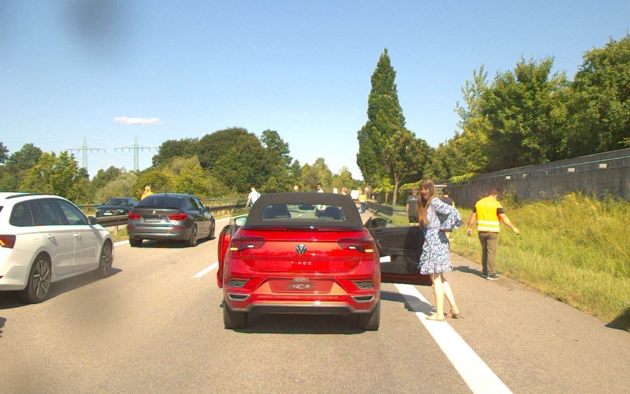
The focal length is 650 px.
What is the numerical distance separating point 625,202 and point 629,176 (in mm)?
884

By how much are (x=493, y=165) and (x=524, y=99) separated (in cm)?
823

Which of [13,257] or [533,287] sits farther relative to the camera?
[533,287]

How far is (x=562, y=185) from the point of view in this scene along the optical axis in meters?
23.5

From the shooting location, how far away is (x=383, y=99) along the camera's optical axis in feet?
209

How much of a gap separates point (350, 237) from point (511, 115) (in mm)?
25769

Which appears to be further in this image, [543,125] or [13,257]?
[543,125]

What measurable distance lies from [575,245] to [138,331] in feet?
42.4

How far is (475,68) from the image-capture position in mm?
43241

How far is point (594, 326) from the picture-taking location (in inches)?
304

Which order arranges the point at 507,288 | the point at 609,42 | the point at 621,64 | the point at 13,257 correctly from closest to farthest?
1. the point at 13,257
2. the point at 507,288
3. the point at 621,64
4. the point at 609,42

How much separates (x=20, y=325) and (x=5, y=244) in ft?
4.01

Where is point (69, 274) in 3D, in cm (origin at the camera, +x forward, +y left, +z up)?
(1000, 375, -113)

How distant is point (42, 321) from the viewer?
7.83m

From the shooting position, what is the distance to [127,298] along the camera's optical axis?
31.3 feet

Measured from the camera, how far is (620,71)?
20.7 meters

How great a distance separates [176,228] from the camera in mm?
17842

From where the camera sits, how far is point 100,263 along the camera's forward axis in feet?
37.3

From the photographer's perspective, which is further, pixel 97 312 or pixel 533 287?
pixel 533 287

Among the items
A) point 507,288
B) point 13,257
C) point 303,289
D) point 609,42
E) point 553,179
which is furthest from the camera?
point 553,179

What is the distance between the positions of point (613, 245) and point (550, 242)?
113 inches

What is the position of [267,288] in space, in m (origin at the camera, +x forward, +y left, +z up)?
(6.77, 0.50, -0.91)

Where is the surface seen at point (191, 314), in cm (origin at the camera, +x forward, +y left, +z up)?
(829, 157, -142)
